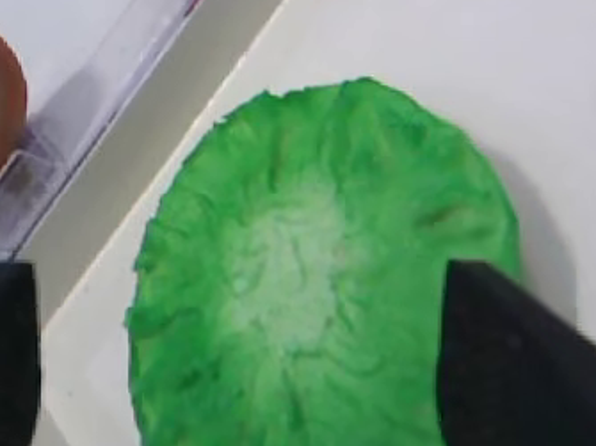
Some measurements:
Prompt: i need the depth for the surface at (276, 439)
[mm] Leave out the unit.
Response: 228

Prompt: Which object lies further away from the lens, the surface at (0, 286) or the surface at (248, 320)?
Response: surface at (248, 320)

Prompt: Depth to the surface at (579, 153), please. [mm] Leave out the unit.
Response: 229

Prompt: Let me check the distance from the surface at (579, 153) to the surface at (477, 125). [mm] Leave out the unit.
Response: 29

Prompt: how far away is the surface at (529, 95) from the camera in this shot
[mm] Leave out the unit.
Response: 240

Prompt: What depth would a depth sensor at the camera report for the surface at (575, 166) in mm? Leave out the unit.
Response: 229

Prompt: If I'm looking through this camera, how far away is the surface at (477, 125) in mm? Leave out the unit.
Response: 246

